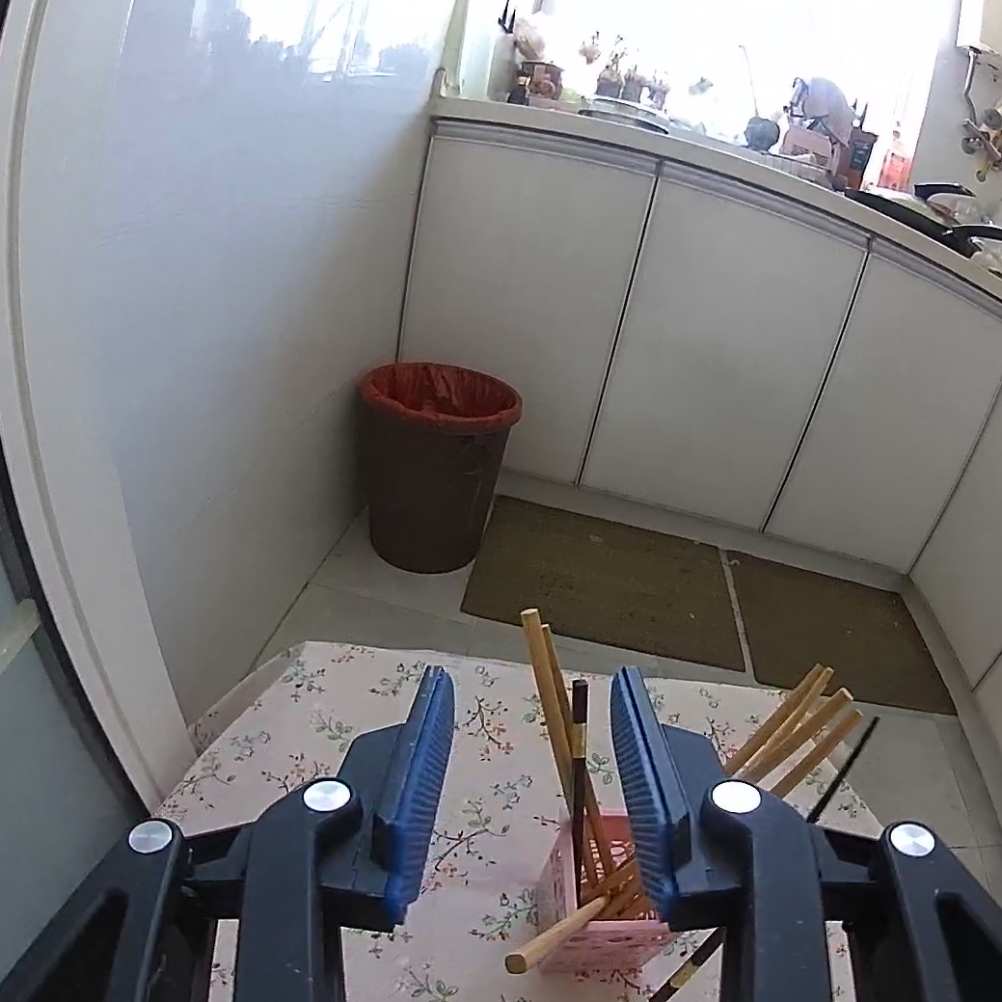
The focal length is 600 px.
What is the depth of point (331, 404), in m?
0.829
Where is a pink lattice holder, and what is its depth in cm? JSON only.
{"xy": [609, 943], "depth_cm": 26.9}
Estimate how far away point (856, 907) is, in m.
0.063
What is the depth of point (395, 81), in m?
0.637
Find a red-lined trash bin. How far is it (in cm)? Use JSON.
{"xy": [438, 424], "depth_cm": 82.3}
